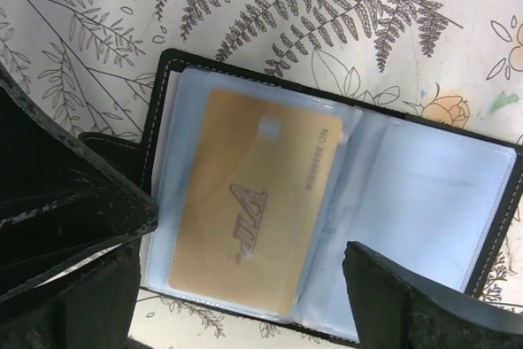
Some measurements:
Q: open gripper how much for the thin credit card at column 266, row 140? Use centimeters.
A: 5.4cm
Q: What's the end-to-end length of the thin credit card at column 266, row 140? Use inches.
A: 3.4in
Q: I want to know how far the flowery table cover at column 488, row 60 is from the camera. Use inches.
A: 6.0in
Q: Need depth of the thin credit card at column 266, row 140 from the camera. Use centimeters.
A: 15.2cm
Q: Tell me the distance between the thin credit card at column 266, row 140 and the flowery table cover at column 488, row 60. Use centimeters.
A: 9.5cm
